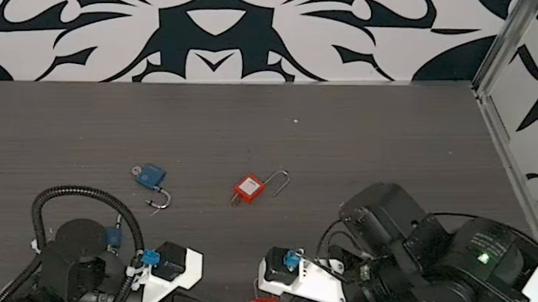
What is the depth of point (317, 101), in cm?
128.7
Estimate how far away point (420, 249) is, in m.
0.533
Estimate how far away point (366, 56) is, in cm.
124.7
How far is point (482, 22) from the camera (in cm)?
117.0
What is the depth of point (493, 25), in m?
1.175
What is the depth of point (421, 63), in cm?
125.3
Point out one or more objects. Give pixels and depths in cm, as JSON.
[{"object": "blue padlock", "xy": [151, 176], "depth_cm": 107.8}]
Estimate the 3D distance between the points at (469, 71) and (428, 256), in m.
0.895
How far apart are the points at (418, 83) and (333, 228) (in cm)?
79.1
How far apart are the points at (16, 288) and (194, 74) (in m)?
0.745
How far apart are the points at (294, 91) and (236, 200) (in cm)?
36.3
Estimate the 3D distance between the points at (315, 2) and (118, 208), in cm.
72.8
